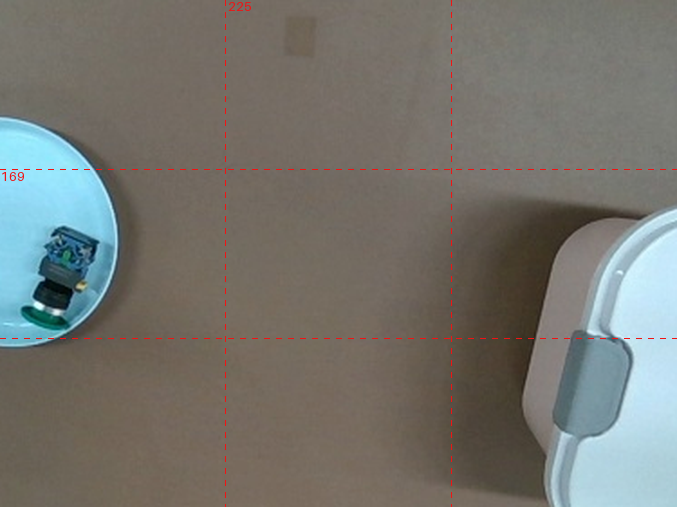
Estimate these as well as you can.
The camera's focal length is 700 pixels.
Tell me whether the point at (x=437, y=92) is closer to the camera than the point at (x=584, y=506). No
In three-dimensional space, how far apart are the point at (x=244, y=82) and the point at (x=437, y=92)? 14.9cm
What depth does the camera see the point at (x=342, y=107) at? 55.4cm
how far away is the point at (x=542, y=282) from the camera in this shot 59.4cm
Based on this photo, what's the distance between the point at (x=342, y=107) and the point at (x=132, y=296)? 22.8cm
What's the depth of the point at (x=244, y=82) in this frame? 54.4cm
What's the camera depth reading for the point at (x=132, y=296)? 56.5cm
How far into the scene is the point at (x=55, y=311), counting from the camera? 53.3cm
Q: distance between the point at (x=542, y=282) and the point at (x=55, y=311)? 39.5cm
